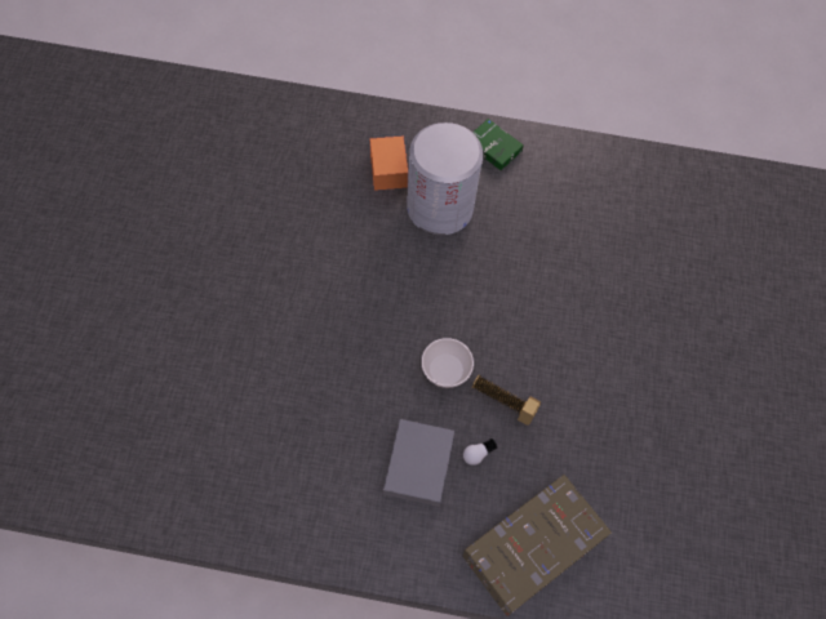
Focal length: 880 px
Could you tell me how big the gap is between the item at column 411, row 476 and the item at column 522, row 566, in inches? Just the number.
1.9

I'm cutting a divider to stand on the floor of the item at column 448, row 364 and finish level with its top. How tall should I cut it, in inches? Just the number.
0.8

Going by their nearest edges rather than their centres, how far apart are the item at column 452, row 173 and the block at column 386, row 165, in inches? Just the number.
0.3

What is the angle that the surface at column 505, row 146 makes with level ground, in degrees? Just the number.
0

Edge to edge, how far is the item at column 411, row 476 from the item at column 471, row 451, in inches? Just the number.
0.5

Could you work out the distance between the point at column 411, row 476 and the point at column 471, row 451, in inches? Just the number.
2.5

